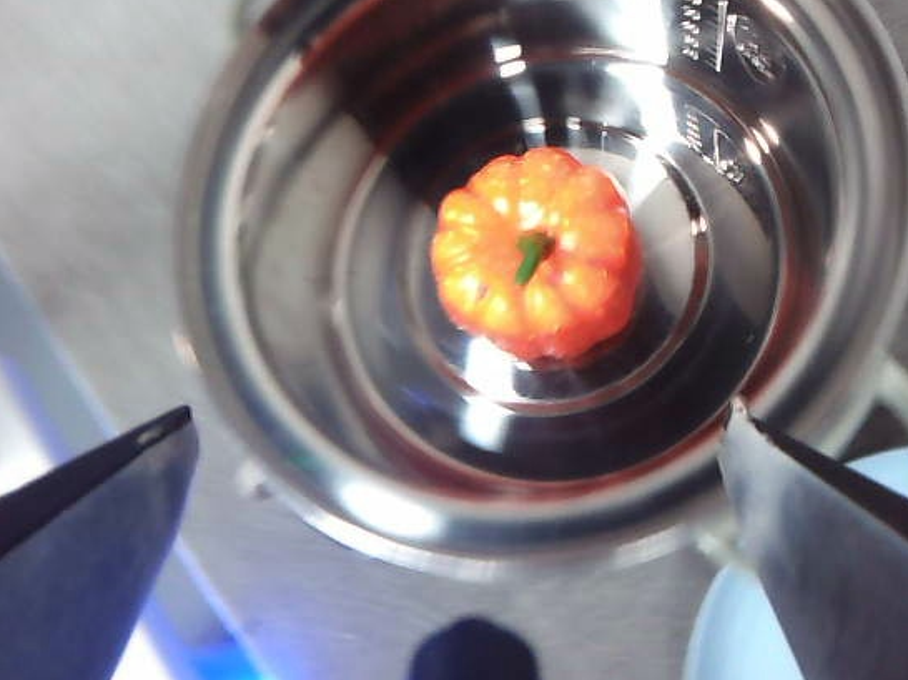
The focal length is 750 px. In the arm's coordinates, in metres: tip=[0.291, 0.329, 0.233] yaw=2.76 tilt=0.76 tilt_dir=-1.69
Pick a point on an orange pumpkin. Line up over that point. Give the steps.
Orange pumpkin: at (536, 256)
Going straight down, the gripper lands at: (532, 480)
Offset right in the image ≈ 0.000 m
Offset up in the image ≈ 0.075 m
Image right, in the arm's axes = (cos(yaw), sin(yaw)) = (cos(2.76), sin(2.76)) = (-0.928, 0.372)
Image up, in the arm's axes = (-sin(yaw), cos(yaw)) = (-0.372, -0.928)
Move = offset right × image right + offset up × image up = 0.000 × (-0.928, 0.372) + 0.075 × (-0.372, -0.928) = (-0.028, -0.070) m
Goal = tip + move = (0.291, 0.329) + (-0.028, -0.070) = (0.263, 0.259) m
Distance to move = √((-0.028)² + (-0.070)²) = 0.075 m
Lined up already (within 0.02 m)? 0.075 ≥ 0.02, so no
